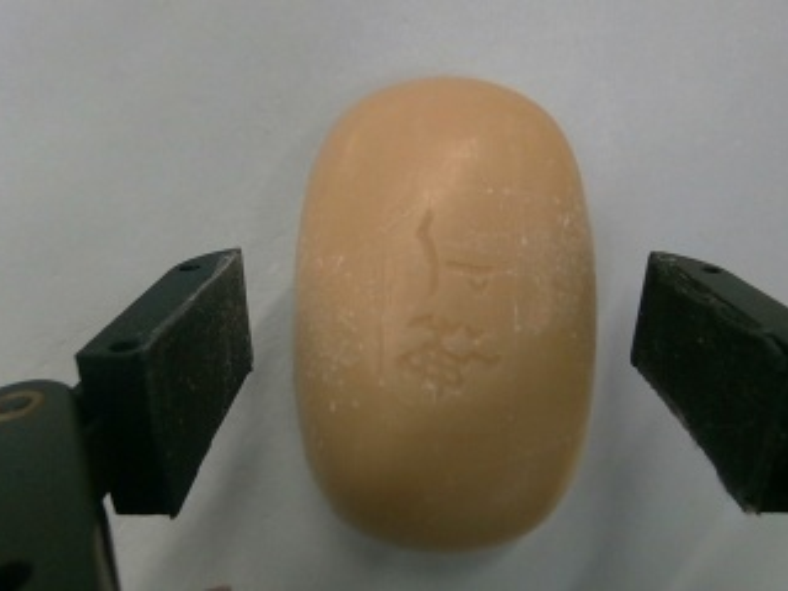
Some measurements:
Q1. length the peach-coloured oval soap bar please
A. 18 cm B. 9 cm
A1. B. 9 cm

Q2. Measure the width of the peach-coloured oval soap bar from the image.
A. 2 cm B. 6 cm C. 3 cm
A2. B. 6 cm

